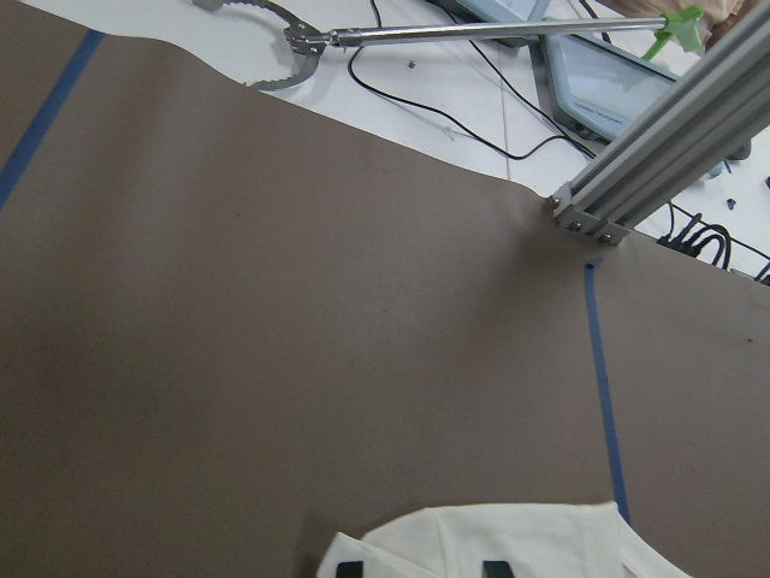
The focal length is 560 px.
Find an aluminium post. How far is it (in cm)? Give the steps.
Location: (674, 149)
Edge pixels: (655, 103), (714, 165)
Size in the image = √((714 − 655)² + (165 − 103)²) = 86 px
Actual size ≈ 6.3 cm
Depth = focal length × actual size ÷ size in the image = 560 × 6.3 ÷ 86 = 41.0 cm
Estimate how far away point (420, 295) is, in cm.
38.1
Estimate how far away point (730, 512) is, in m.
0.42
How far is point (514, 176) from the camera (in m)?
0.66
